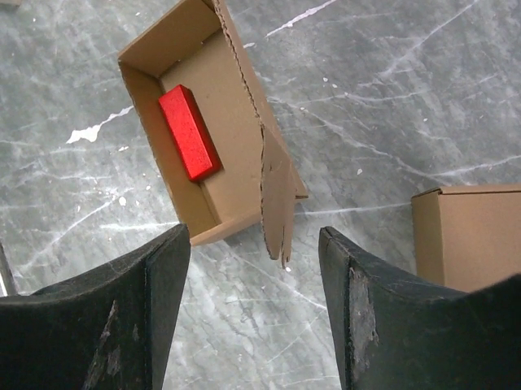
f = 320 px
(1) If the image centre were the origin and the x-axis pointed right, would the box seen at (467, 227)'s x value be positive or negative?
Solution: positive
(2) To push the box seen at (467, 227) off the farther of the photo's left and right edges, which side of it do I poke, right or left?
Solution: right
